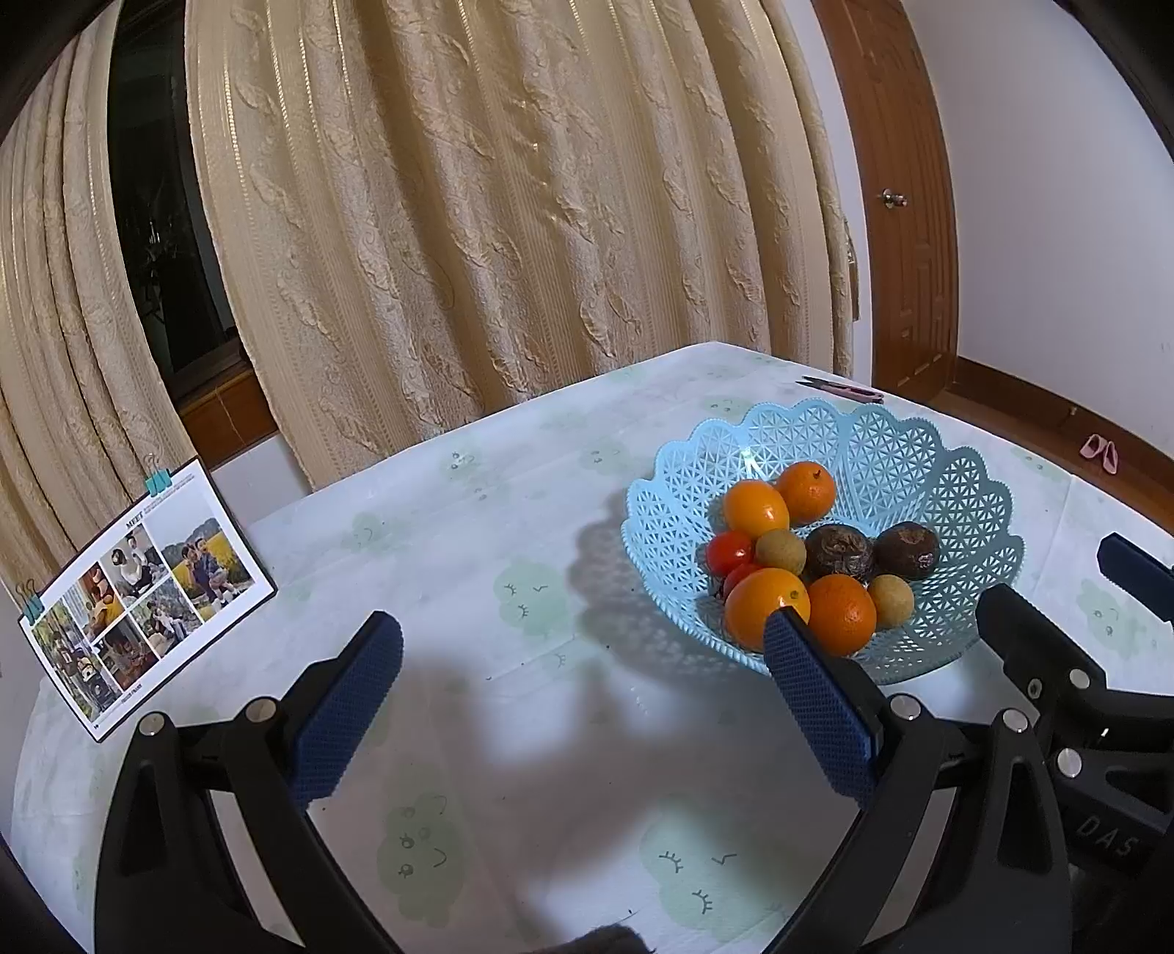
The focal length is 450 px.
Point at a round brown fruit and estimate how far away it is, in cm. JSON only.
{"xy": [890, 594], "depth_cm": 17.2}
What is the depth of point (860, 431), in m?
0.260
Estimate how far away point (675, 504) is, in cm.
26.3
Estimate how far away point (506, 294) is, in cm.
68.8
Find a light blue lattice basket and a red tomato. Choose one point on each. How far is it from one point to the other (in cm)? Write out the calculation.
Light blue lattice basket: pixel (894, 472), depth ≈ 24.0 cm
Red tomato: pixel (731, 548), depth ≈ 23.0 cm
Difference in the image plane ≈ 12.8 cm
Depth difference = 24.0 - 23.0 = 1.0 cm
Straight-line distance = √(difference in the image plane² + depth difference²) = √(12.8² + 1.0²) = 12.8 cm
